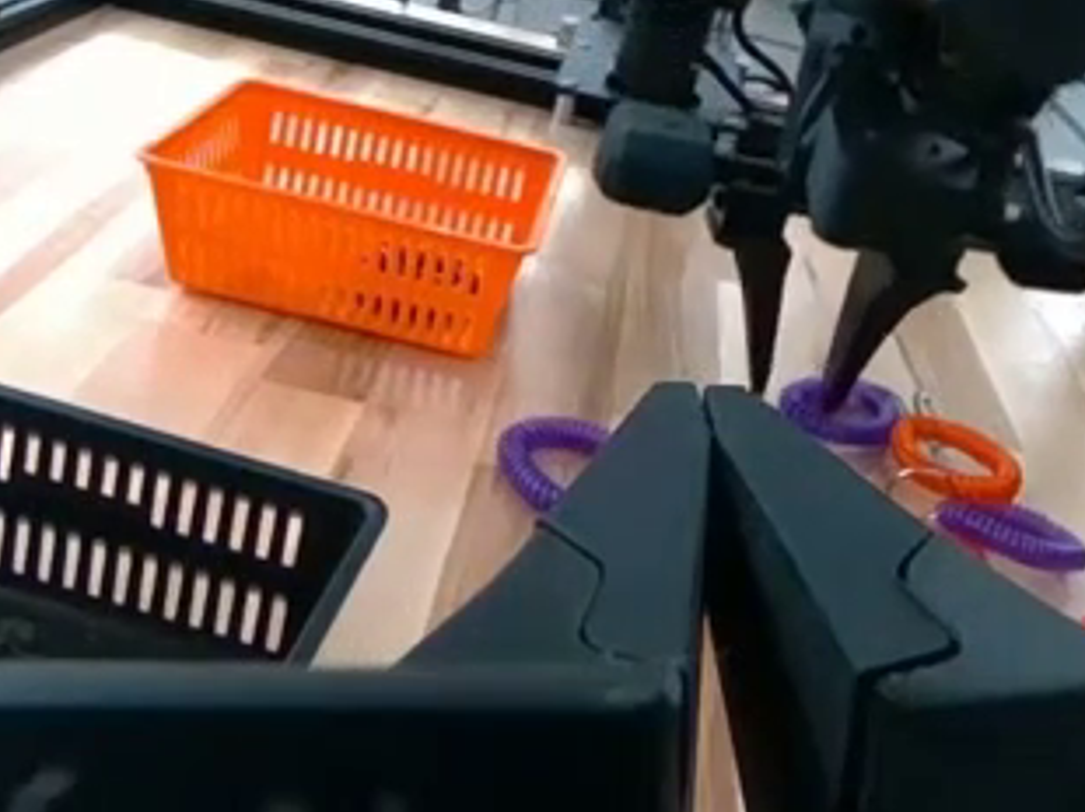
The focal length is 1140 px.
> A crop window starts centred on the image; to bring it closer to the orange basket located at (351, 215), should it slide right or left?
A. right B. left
B
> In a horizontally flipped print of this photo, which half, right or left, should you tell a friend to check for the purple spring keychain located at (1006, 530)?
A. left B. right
A
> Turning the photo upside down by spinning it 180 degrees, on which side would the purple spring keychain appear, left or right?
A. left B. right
A
